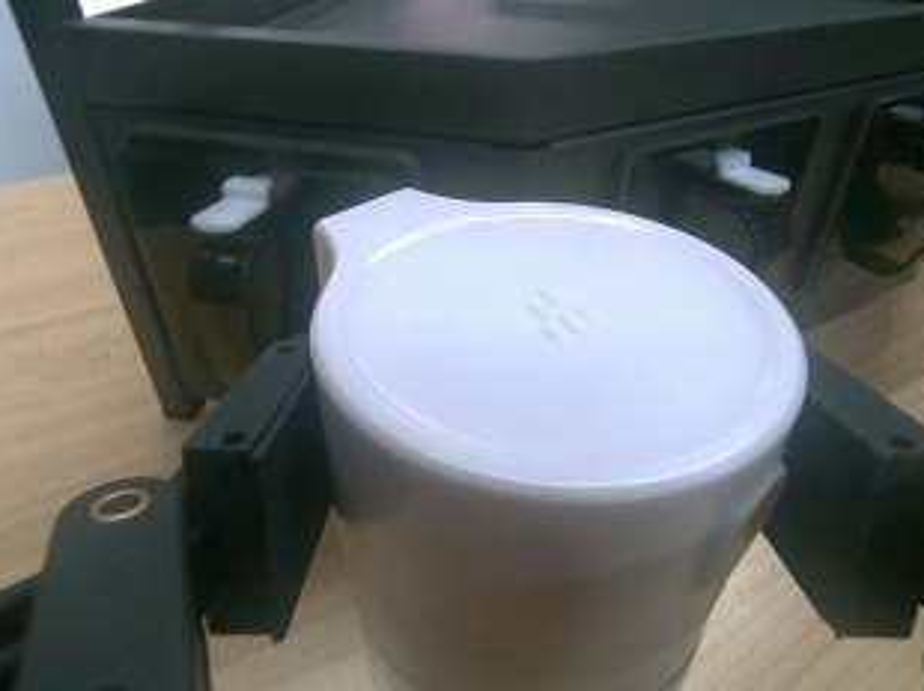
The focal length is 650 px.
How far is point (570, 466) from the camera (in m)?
0.06
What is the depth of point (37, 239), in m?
0.32
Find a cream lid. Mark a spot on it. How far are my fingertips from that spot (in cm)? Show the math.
Where the fingertips would meet: pixel (538, 371), depth ≈ 11.2 cm
Cream lid: pixel (555, 349), depth ≈ 7.8 cm
Forward = object depth − fingertip depth = 7.8 − 11.2 = -3.4 cm
Right of the fingertips ≈ -0.1 cm
Down from the fingertips ≈ -0.5 cm
Distance = √(forward² + right² + down²) = √((-3.4)² + (-0.1)² + (-0.5)²) = 3.4 cm
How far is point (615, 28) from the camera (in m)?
0.26
